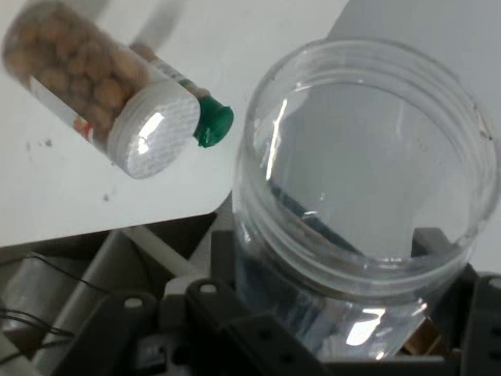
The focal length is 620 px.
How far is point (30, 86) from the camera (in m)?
0.41
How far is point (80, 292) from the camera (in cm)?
147.4
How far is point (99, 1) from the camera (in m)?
0.45
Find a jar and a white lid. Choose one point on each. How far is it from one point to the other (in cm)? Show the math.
Jar: at (124, 107), depth ≈ 37.1 cm
White lid: at (157, 121), depth ≈ 37.4 cm
Gap across the image ≈ 2.1 cm
Depth gap = 37.4 − 37.1 = 0.3 cm
Distance = √(gap across the image² + depth gap²) = √(2.1² + 0.3²) = 2.1 cm
